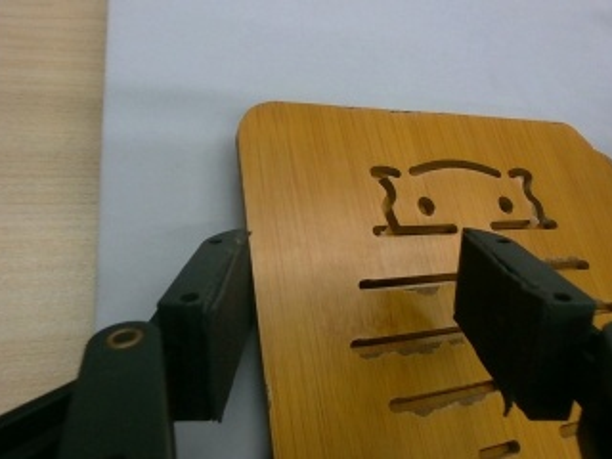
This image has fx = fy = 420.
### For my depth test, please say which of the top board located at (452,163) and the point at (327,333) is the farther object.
The top board located at (452,163).

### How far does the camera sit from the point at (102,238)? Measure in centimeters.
10.8 centimeters.

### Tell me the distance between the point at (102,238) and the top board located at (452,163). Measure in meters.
0.111 meters.

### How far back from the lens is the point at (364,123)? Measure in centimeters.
12.5 centimeters.

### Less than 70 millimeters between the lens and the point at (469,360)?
No.

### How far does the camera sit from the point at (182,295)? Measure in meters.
0.068 meters.

